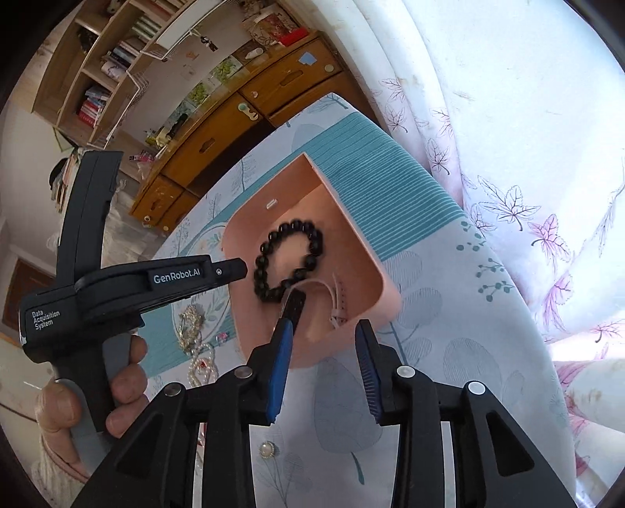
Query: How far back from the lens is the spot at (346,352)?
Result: 18.5 centimetres
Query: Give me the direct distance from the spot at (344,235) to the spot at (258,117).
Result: 78.7 centimetres
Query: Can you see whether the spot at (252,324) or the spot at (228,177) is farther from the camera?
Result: the spot at (228,177)
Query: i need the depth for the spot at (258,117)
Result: 74.1 centimetres
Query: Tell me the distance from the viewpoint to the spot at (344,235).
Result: 22.1 centimetres
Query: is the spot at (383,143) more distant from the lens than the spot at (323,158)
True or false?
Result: false
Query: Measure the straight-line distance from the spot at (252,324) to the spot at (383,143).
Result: 23.9 centimetres
